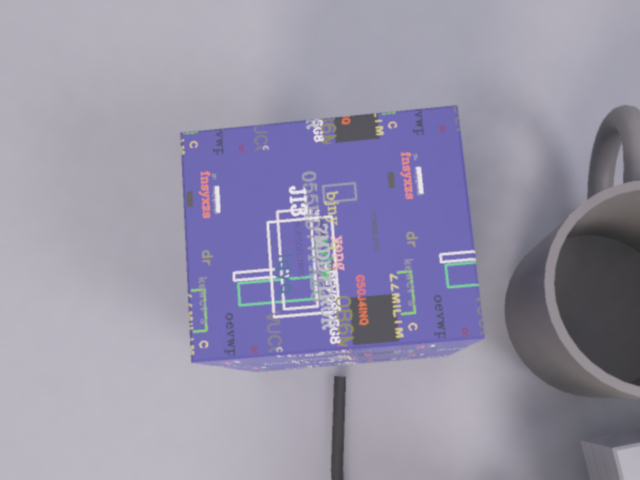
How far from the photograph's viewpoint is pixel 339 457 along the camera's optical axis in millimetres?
320

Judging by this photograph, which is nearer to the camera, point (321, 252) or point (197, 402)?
point (321, 252)

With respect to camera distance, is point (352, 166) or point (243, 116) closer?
point (352, 166)

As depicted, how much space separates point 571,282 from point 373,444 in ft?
0.345

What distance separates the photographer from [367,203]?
0.730 ft

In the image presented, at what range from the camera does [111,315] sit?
344 mm

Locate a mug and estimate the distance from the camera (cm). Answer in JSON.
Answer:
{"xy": [587, 280], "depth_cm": 32.8}

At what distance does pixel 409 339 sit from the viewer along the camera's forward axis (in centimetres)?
21.5

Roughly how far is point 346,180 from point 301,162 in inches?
0.55

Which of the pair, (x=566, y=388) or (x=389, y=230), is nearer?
(x=389, y=230)

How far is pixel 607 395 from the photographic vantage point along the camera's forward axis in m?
0.275

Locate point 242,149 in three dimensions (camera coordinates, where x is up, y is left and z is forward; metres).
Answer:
(0.026, 0.022, 0.228)

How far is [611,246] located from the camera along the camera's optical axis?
330 millimetres

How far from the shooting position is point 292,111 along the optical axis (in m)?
0.355

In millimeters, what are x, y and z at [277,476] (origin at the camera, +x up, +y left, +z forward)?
(-97, 17, 326)

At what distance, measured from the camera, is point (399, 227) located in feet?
0.724

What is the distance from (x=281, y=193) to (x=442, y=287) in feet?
0.170

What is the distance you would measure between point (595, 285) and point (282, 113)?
0.500 ft
